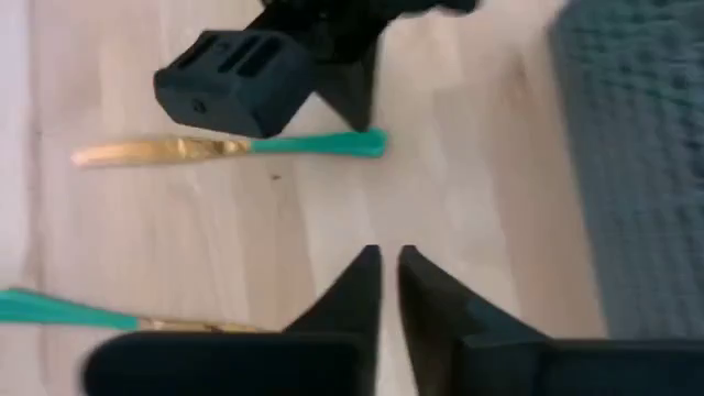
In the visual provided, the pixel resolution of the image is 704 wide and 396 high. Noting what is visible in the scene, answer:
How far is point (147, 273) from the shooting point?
249 millimetres

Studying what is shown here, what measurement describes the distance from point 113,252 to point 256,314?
0.371 feet

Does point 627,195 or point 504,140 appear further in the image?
point 504,140

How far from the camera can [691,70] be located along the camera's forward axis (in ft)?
0.556

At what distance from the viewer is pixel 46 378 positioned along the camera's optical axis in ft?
0.777

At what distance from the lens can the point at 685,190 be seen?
0.178 m

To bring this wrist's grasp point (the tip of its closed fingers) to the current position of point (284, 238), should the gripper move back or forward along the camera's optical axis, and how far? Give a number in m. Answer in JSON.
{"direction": "forward", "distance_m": 0.146}

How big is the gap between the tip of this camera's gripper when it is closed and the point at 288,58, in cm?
7.5

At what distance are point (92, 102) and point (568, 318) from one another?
38.9cm

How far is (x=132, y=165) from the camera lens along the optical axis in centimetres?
26.2

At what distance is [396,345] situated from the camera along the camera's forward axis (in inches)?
9.59

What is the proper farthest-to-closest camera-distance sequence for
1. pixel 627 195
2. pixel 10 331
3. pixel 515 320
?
pixel 10 331
pixel 627 195
pixel 515 320

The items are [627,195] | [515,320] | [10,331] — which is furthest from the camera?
[10,331]

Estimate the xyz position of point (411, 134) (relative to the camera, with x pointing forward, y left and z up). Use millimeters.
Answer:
(270, -44, 51)

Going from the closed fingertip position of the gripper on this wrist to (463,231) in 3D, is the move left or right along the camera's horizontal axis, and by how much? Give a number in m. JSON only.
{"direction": "right", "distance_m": 0.070}

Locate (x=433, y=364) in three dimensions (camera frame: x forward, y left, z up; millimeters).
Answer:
(73, -17, -34)

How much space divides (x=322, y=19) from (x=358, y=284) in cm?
12.1

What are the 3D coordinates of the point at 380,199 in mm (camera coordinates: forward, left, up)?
(261, -19, 1)

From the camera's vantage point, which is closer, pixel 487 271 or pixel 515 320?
pixel 515 320

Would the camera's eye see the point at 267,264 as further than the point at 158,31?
No

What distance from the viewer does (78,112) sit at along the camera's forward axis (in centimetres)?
26.9

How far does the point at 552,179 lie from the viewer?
265 mm

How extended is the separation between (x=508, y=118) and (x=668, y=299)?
0.503 ft

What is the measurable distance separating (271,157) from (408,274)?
0.652 feet

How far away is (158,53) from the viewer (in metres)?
0.278

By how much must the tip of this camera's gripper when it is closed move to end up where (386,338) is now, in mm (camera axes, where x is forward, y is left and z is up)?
(135, -12, -76)

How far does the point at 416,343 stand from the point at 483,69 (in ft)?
0.838
